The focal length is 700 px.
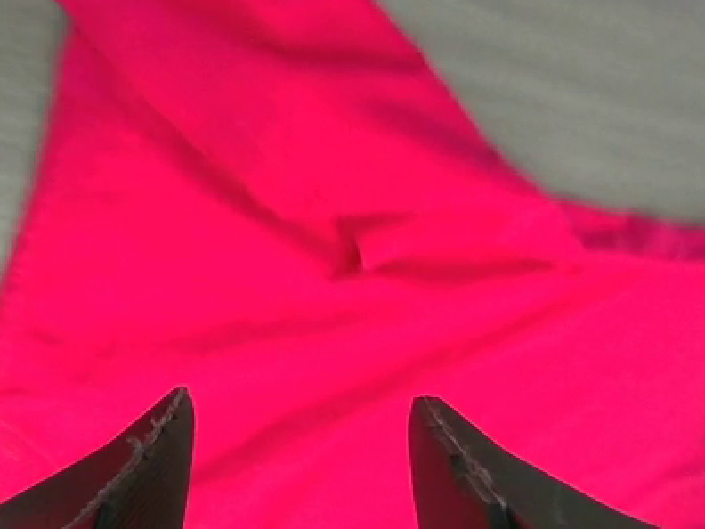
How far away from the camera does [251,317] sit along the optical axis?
0.27m

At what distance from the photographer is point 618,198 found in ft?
1.10

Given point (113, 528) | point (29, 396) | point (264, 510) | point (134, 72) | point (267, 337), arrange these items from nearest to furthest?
1. point (113, 528)
2. point (134, 72)
3. point (29, 396)
4. point (267, 337)
5. point (264, 510)

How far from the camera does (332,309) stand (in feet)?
0.93

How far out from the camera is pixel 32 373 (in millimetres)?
241

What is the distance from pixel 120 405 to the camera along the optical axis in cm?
25.8

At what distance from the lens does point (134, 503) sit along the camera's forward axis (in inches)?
3.60

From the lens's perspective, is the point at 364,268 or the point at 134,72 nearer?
the point at 134,72

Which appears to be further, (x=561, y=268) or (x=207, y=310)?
(x=561, y=268)

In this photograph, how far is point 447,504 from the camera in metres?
0.11

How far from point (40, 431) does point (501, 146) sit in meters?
0.21

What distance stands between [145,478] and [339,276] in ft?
0.61

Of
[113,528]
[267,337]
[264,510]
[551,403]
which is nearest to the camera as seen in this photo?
[113,528]

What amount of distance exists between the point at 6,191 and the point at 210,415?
11.5 cm

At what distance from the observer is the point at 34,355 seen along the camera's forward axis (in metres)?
0.24

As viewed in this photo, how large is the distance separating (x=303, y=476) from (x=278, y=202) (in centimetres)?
12.7

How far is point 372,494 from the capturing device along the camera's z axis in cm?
32.7

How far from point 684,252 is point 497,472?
30.1 centimetres

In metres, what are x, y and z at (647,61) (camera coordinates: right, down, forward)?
(0.128, -0.088, 0.315)

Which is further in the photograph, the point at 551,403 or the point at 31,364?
the point at 551,403

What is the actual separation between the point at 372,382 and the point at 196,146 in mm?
129

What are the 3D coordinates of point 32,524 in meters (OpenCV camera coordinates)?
(-0.036, 0.029, 0.075)

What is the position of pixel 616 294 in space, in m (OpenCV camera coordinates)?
(0.129, 0.015, 0.347)
